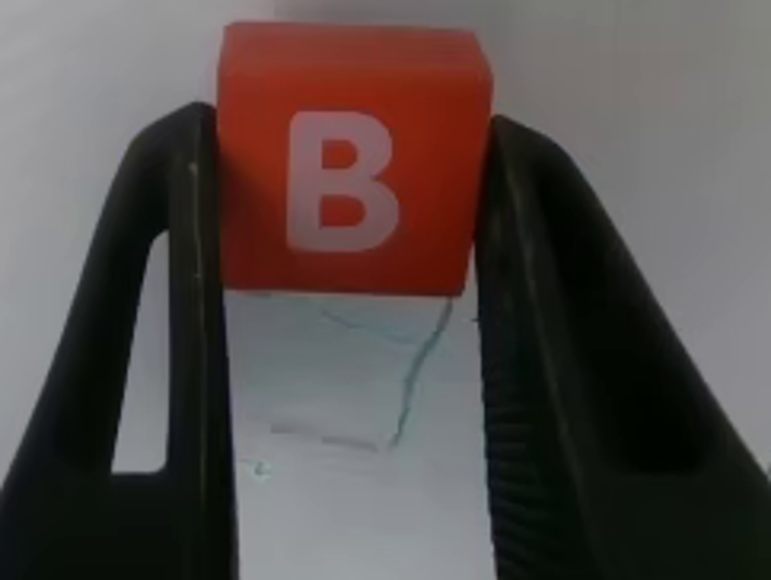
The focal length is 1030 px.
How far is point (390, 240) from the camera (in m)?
0.118
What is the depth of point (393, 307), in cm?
17.7
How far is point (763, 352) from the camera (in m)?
0.181
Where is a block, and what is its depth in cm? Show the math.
Position in the image: (352, 100)
Edges: (347, 292), (357, 28)
Apparent size = sqrt((357 - 347)^2 + (292 - 28)^2) = 264 px
Real size ≈ 3.1 cm
Distance from the camera = focal length * real size / apparent size = 1030 * 3.1 / 264 = 12.1 cm
